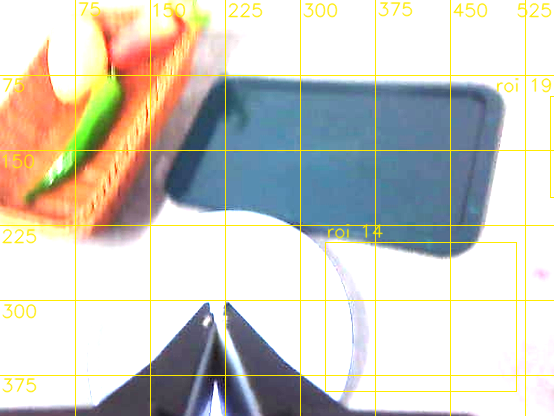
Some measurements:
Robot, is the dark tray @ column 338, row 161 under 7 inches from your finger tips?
nope
